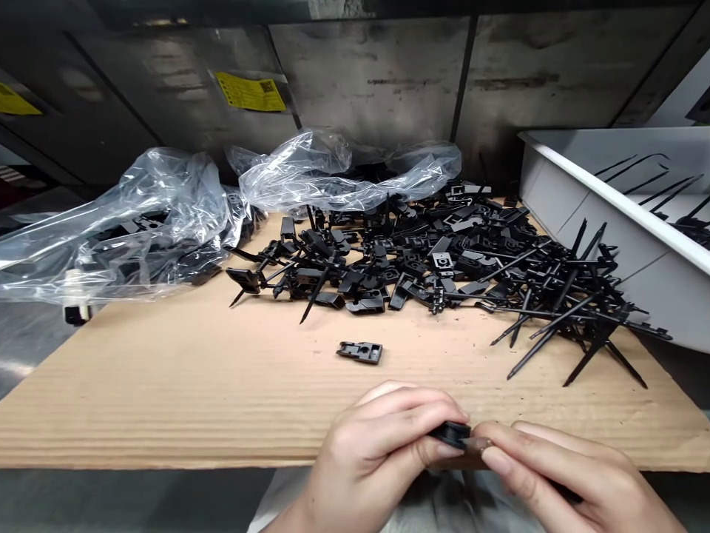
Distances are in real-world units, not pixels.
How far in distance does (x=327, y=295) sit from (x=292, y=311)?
0.158 ft

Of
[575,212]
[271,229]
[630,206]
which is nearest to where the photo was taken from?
[630,206]

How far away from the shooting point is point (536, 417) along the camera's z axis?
156 millimetres

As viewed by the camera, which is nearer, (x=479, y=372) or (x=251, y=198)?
(x=479, y=372)

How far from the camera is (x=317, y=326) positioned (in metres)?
0.25

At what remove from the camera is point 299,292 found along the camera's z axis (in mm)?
274

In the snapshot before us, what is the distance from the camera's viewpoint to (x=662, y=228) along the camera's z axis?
0.15 meters

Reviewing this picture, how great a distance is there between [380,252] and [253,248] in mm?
213

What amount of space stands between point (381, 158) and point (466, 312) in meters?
0.38

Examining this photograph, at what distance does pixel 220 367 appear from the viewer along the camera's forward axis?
0.23 meters

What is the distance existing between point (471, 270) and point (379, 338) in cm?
13.8

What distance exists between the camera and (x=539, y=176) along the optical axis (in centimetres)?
31.7

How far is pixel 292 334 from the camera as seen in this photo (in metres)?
0.24

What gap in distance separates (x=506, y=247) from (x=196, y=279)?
0.38 metres

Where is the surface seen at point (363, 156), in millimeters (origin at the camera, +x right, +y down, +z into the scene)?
(17, -257, 417)

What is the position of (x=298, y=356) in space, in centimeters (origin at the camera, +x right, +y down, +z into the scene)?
(-5.1, 11.0, 22.7)

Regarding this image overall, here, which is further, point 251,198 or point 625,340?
point 251,198

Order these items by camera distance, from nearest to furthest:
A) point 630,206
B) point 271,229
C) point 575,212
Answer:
point 630,206
point 575,212
point 271,229

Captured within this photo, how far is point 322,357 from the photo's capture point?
22.2 cm

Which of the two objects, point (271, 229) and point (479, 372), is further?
point (271, 229)

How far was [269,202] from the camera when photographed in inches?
11.66

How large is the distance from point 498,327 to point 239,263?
0.33 metres

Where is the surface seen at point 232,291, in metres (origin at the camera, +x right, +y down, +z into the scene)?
(-0.143, 0.039, 0.305)
